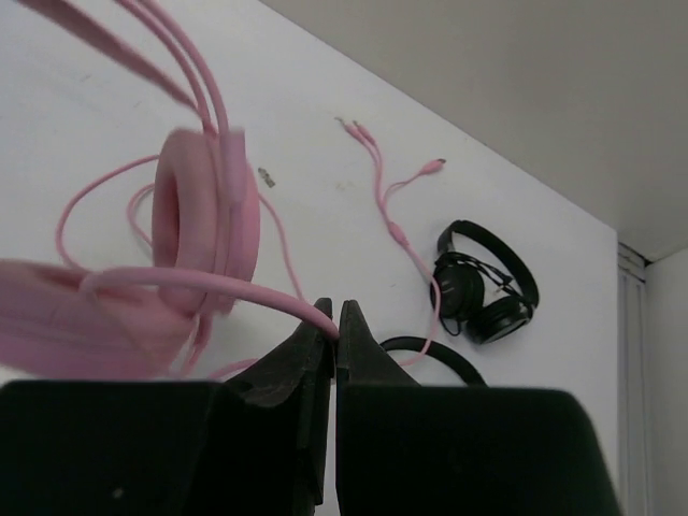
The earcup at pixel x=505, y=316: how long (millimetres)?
I'd guess 74mm.
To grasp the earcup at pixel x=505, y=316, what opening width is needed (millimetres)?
About 37mm, judging by the image.
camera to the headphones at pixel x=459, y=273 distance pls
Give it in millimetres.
I'd estimate 490mm.
